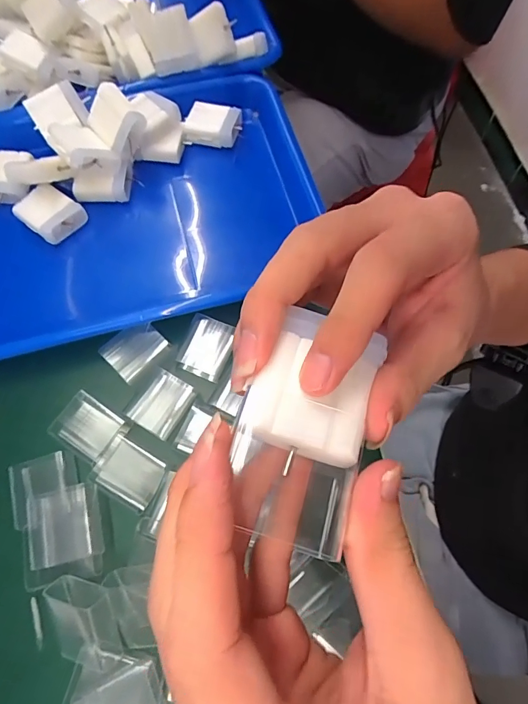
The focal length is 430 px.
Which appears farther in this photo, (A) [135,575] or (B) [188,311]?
(B) [188,311]

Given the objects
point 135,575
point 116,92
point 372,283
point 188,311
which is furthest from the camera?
point 116,92

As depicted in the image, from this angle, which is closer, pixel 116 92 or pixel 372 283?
pixel 372 283

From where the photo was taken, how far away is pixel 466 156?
1.295 metres

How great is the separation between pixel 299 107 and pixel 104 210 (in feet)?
1.383

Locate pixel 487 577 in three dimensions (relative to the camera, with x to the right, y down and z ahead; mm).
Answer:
(210, 213, 397)

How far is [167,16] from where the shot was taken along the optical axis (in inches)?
15.90

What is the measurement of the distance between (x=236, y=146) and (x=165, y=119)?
0.071 m

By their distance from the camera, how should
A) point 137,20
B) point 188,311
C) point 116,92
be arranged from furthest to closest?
1. point 137,20
2. point 116,92
3. point 188,311

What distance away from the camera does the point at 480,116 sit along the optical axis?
1.283 metres

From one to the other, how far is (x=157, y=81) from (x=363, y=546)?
1.520 ft

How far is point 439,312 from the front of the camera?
0.168 meters

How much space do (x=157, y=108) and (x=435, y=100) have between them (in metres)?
0.532

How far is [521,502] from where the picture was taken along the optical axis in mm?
359

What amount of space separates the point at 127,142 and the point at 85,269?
0.389ft

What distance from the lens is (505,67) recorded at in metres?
1.085

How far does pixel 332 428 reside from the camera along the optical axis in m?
0.138

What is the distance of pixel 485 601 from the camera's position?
397mm

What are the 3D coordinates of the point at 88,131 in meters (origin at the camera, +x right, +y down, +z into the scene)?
(-0.158, -0.197, 0.387)

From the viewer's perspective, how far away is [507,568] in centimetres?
38.0

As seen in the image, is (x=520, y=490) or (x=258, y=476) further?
(x=520, y=490)

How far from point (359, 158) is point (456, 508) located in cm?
53.5

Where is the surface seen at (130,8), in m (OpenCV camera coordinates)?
(-0.129, -0.327, 0.417)
